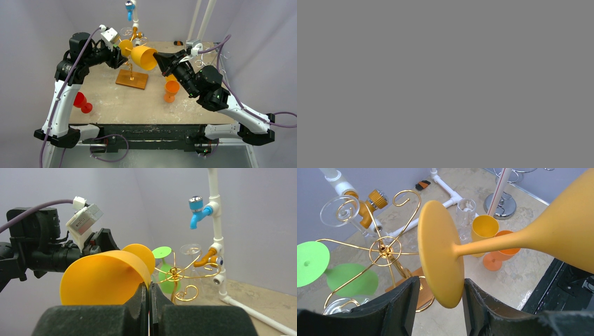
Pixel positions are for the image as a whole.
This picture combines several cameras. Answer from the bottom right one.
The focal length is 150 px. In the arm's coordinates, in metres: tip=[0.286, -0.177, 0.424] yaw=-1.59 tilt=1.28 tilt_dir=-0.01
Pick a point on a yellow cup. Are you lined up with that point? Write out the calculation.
Yellow cup: at (485, 228)
Going straight down, the gripper lands at: (439, 277)
Error right in the image ≈ 0.128 m
Error up in the image ≈ 0.250 m
Image right, in the arm's axes = (cos(yaw), sin(yaw)) = (cos(-1.59), sin(-1.59)) = (-0.019, -1.000)
Image up, in the arm's axes = (-sin(yaw), cos(yaw)) = (1.000, -0.019)
Move = error right × image right + error up × image up = 0.128 × (-0.019, -1.000) + 0.250 × (1.000, -0.019) = (0.248, -0.133) m
Goal = tip + move = (0.286, -0.177) + (0.248, -0.133) = (0.534, -0.310) m
Distance to move = √(0.248² + (-0.133)²) = 0.281 m
Lined up (within 0.02 m)? 0.281 ≥ 0.02, so no
